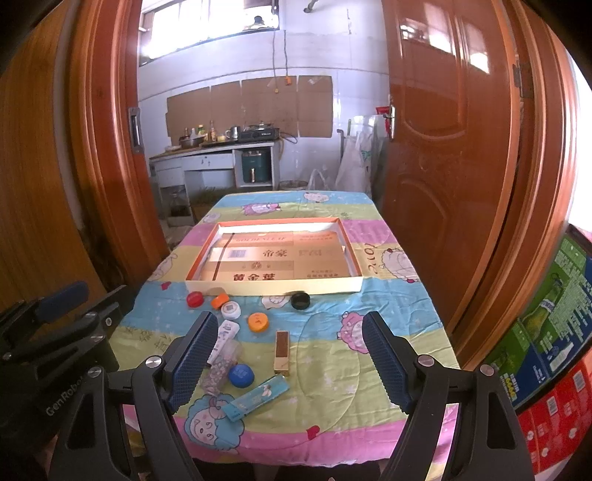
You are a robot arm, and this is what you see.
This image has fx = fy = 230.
depth reading for the spot at column 423, row 127 = 67.8cm.
camera range to the spot at column 249, row 181 = 192.9cm.
the spot at column 451, row 352 observed depth = 24.7cm.
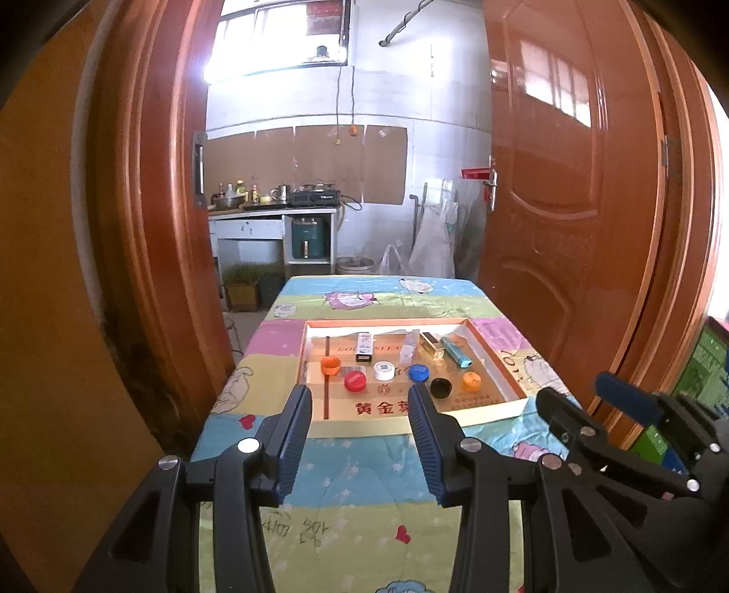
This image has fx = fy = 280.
depth reading for the spot at column 150, row 150 = 17.6cm.
camera range to the spot at column 371, row 109 = 174.9cm.
the spot at column 344, row 102 observed depth = 171.6cm.
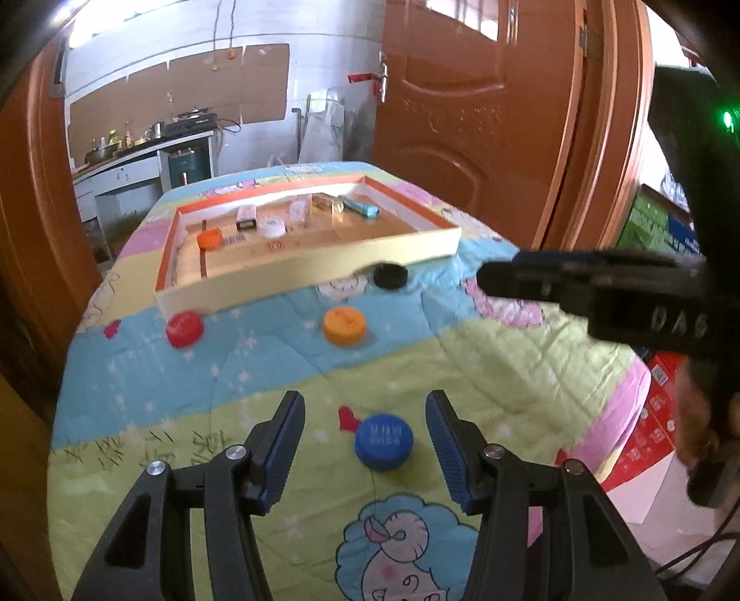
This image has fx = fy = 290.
depth reading for the spot at column 267, row 346 = 18.5cm.
camera range to the spot at column 393, row 303 = 22.8cm.
the spot at column 403, row 492 observed depth = 12.2cm.
